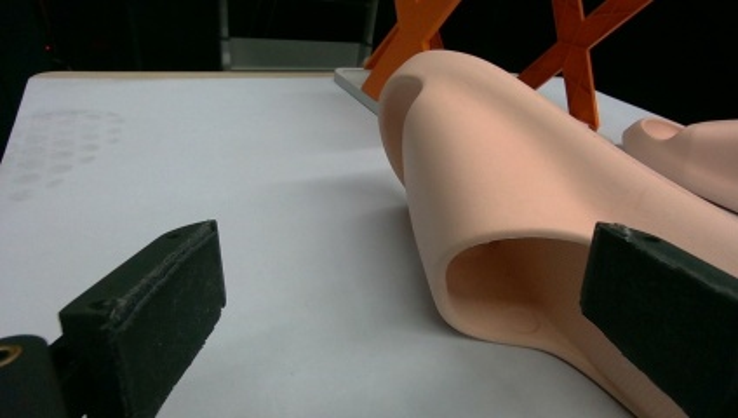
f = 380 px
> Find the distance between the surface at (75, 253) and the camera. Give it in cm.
Roughly 18.6 cm.
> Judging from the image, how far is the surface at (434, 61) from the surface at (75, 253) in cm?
Roughly 20.5 cm.
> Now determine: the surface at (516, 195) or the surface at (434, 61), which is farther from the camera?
The surface at (434, 61).
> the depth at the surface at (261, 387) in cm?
Roughly 14.8 cm.
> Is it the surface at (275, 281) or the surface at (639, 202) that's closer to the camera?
The surface at (639, 202).
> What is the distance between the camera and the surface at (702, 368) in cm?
Roughly 6.6 cm.
